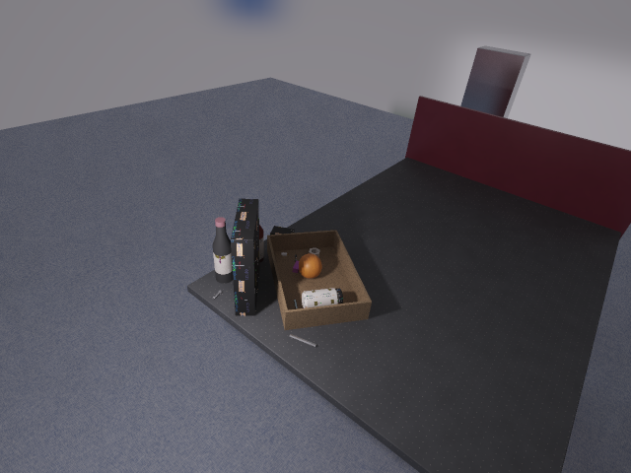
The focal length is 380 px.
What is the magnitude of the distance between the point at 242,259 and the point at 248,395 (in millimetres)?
1089

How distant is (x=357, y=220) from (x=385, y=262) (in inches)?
11.44

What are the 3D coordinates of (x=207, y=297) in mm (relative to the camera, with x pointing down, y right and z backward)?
(191, -340, -1208)

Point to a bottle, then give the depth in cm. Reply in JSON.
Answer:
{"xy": [222, 252], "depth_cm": 119.0}

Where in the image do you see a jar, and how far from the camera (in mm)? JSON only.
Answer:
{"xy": [321, 298], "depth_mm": 1163}

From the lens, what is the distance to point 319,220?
1620mm

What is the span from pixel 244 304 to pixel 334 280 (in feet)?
1.104

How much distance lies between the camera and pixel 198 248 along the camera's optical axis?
2.740m

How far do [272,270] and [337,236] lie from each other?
0.897 feet

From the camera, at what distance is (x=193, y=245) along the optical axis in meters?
2.763

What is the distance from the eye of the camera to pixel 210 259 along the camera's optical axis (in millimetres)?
2652

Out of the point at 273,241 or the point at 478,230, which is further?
the point at 478,230

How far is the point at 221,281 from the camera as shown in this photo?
4.129 ft

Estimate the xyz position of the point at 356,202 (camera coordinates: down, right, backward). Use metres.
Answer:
(-0.157, 0.189, -1.766)

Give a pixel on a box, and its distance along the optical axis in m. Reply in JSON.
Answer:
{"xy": [245, 256], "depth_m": 1.025}

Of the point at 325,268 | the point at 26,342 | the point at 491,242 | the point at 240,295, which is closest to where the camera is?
the point at 240,295

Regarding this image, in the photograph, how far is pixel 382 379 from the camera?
101.1 cm

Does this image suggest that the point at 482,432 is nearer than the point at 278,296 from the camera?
Yes

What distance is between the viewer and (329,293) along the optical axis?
1175 millimetres

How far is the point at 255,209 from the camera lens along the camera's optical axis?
1118 millimetres
